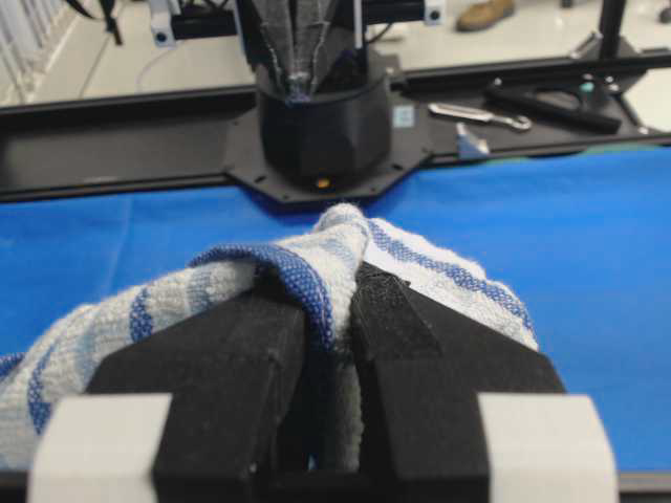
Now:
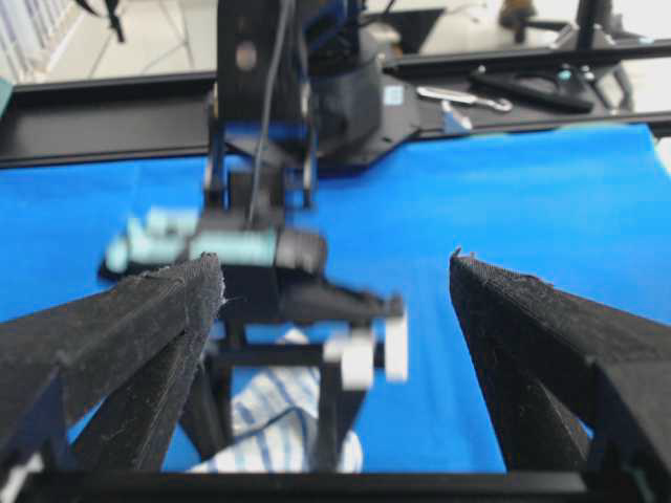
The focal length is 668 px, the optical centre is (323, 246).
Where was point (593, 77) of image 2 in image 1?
[619, 89]
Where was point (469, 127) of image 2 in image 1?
[486, 151]
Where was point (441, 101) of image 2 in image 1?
[456, 121]
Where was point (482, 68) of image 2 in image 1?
[499, 81]
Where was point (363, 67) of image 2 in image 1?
[371, 89]
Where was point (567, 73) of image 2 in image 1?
[590, 86]
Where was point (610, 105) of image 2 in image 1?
[638, 122]
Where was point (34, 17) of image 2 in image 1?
[30, 16]
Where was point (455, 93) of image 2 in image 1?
[470, 110]
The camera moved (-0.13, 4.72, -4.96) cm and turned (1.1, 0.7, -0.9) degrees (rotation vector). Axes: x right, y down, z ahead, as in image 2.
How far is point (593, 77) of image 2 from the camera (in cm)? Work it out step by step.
In image 1: (619, 89)
Lens distortion: small
With the camera's turn undone = (619, 89) rotated by (-1.1, -0.7, 0.9) degrees = (610, 108)
Disparity in y = 108 − 77 = 31 px
Pixels from centre = 108 − 246 = -138 px
Depth = (focal length × move down − pixels from centre × move ahead) / disparity = (668 × 4.72 − (-138) × (-4.96)) / 31 = (3152.96 − 684.48) / 31 = 2468.48 / 31 = 79.6 cm
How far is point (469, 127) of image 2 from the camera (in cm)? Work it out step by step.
In image 1: (486, 151)
Lens distortion: small
With the camera's turn undone = (486, 151) rotated by (-1.1, -0.7, 0.9) degrees = (478, 167)
Disparity in y = 167 − 127 = 40 px
Pixels from centre = 167 − 246 = -79 px
Depth = (focal length × move down − pixels from centre × move ahead) / disparity = (668 × 4.72 − (-79) × (-4.96)) / 40 = (3152.96 − 391.84) / 40 = 2761.12 / 40 = 69.0 cm
